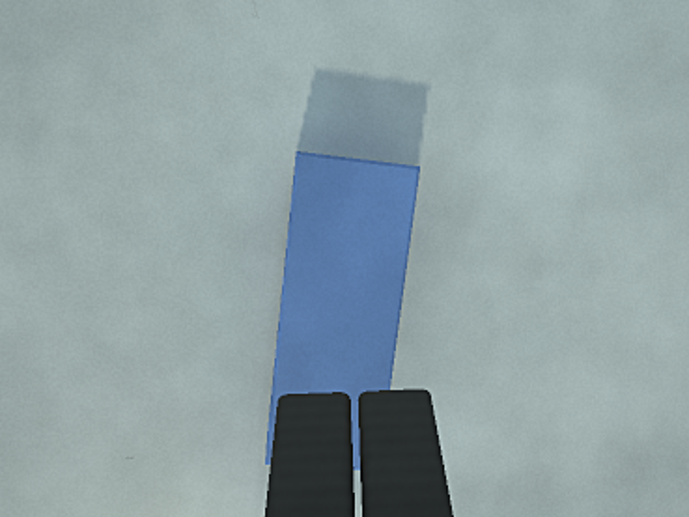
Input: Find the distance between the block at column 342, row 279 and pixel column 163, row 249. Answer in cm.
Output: They're about 6.2cm apart.
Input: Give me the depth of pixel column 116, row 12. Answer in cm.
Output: It's about 20.0cm away.
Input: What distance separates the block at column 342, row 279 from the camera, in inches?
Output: Maybe 7.6in.
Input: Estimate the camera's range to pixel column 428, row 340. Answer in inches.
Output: It's roughly 8.9in from the lens.
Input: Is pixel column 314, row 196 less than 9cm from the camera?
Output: no
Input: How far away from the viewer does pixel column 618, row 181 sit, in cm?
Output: Looks like 22.2cm.
